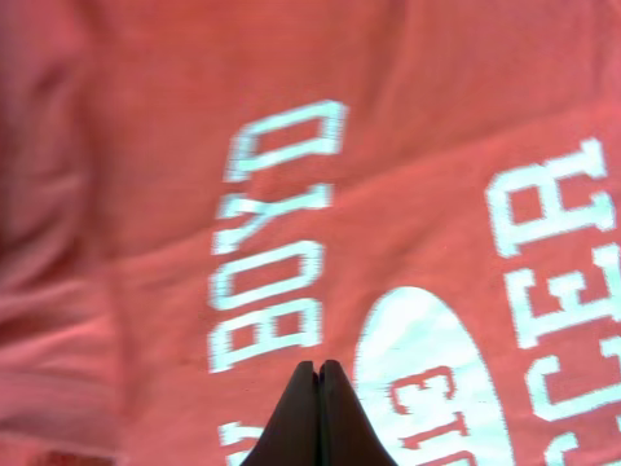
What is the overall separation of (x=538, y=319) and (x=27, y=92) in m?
0.215

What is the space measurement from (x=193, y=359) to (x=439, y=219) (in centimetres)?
11.1

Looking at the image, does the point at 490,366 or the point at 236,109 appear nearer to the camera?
the point at 236,109

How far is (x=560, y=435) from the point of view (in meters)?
0.182

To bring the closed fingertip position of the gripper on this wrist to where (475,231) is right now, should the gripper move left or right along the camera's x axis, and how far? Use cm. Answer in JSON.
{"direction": "right", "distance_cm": 6.5}

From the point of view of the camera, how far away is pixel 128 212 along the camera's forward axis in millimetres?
155

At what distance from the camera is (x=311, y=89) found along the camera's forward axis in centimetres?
15.6

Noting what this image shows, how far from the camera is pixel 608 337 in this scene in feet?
0.588

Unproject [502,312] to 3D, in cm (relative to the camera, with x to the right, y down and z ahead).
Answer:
(8.1, 3.3, 17.3)

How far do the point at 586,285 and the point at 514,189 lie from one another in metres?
0.054

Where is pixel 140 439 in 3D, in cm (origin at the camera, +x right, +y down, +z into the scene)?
(-6.6, 8.0, 16.4)

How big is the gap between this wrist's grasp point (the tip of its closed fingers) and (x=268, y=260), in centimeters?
7.1

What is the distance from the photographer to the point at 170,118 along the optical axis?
0.153 metres

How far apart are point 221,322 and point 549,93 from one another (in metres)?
0.158

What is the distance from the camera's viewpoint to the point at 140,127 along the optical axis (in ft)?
0.500

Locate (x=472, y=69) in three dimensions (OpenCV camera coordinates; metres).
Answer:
(0.063, -0.064, 0.161)

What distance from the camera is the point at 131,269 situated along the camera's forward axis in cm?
15.8

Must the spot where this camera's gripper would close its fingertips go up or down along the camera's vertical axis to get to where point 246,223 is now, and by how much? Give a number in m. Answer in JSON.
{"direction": "up", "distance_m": 0.038}

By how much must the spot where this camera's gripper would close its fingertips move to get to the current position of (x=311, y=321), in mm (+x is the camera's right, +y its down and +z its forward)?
(-2, 1, 69)

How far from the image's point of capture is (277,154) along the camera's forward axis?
0.158 metres

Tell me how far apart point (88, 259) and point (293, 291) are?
7.6 centimetres

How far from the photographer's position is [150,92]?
0.497 feet

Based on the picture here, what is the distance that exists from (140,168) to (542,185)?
0.518ft
